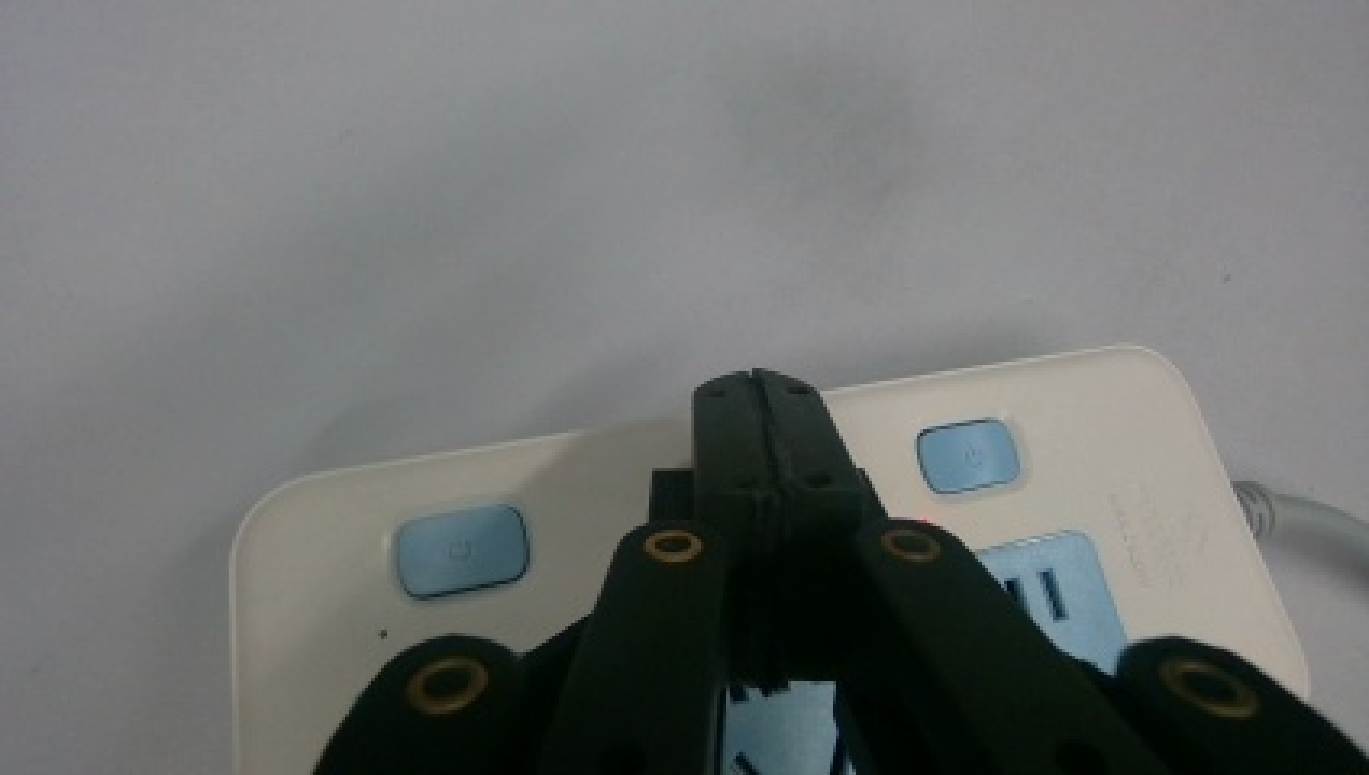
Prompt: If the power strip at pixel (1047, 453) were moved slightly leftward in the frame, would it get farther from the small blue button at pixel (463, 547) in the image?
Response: No

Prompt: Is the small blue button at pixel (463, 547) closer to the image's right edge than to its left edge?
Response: No

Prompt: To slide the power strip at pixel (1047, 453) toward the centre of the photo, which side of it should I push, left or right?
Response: Right

